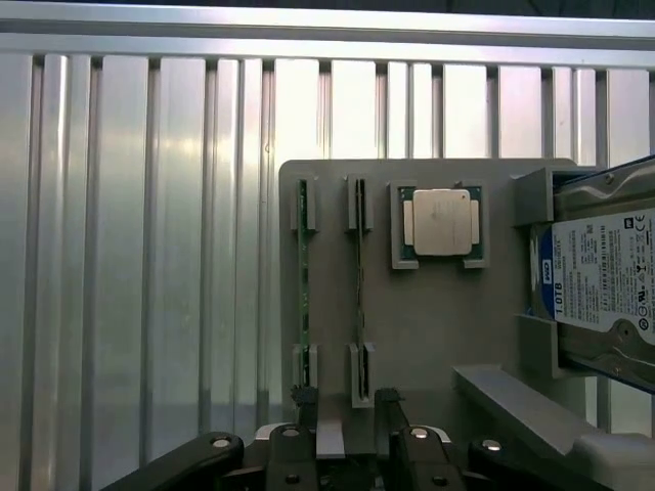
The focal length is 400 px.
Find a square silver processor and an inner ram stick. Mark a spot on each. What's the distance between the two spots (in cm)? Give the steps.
Square silver processor: pixel (441, 220), depth ≈ 26.0 cm
Inner ram stick: pixel (358, 285), depth ≈ 26.7 cm
Offset across the image ≈ 6.8 cm
Depth offset = 26.7 − 26.0 = 0.7 cm
Total distance = √(offset across the image² + depth offset²) = √(6.8² + 0.7²) = 6.8 cm
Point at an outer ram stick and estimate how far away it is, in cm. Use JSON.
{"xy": [303, 296], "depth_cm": 25.1}
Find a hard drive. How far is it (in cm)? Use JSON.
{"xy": [599, 285], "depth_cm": 20.4}
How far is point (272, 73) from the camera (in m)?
0.284
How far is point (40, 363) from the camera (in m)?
0.269
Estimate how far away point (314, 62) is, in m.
0.282
